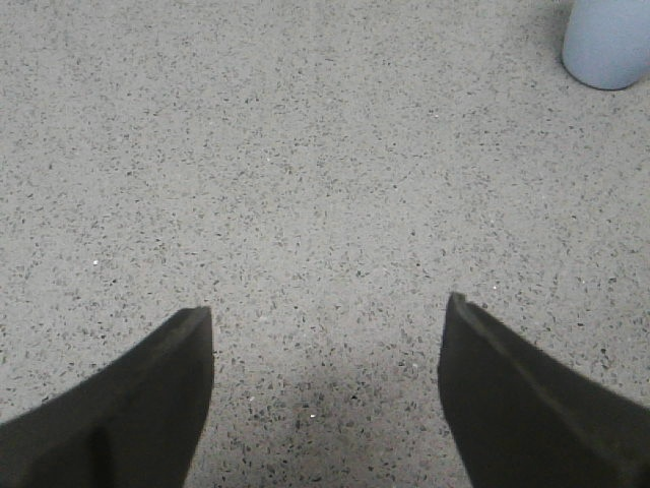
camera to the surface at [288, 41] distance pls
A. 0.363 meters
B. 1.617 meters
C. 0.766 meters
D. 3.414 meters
A
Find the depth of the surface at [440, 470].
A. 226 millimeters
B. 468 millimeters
A
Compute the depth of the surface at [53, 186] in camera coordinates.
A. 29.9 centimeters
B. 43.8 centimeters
A
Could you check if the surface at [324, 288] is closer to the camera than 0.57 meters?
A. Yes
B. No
A
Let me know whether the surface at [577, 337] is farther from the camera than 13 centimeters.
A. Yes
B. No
A
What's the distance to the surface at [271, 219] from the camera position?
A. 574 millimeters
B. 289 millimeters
B
